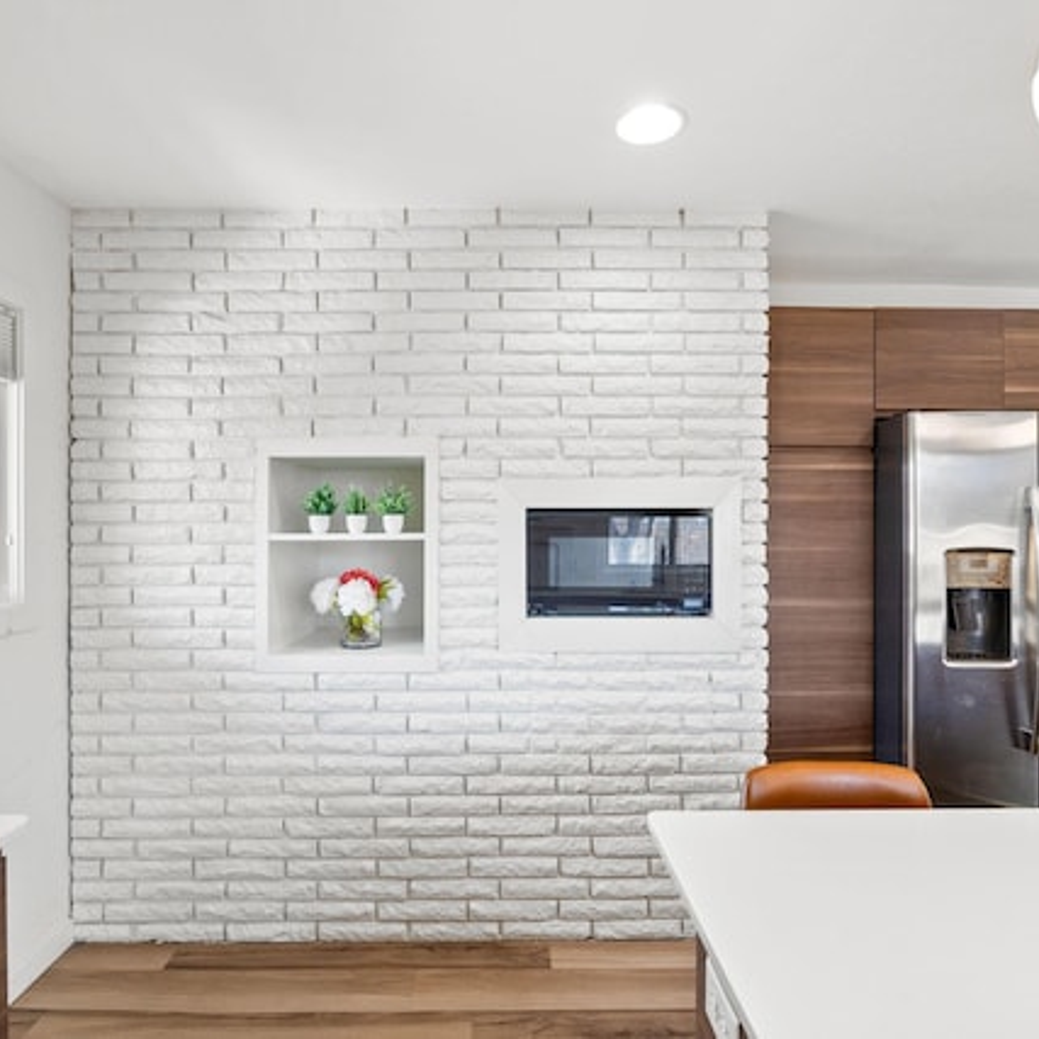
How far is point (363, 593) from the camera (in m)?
2.568
